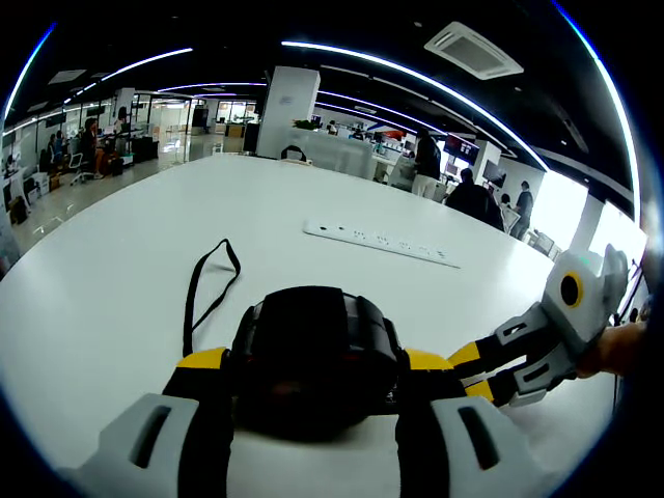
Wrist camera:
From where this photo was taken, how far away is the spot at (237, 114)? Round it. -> 4.7m.
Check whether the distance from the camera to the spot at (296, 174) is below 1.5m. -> Yes.
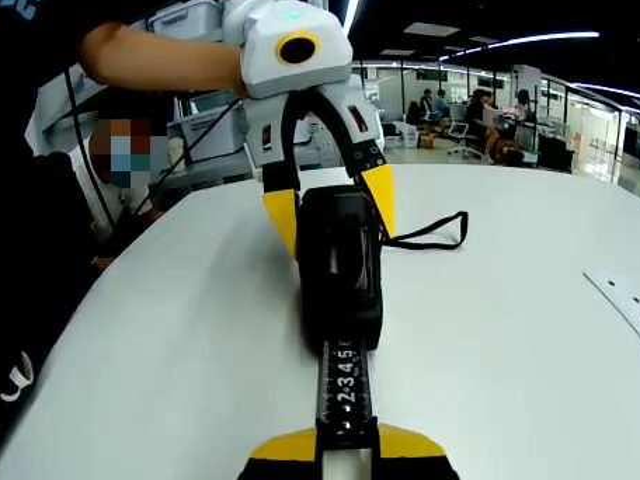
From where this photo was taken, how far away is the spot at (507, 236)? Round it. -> 0.3m.
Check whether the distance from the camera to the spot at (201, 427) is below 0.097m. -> No.
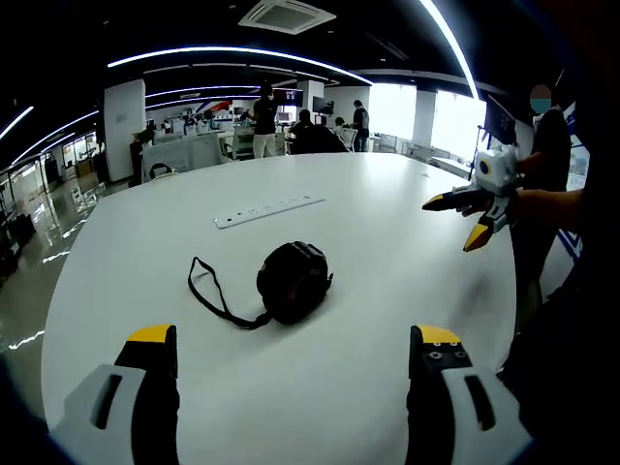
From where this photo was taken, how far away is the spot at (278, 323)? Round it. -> 0.2m.
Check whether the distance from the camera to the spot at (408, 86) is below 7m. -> Yes.
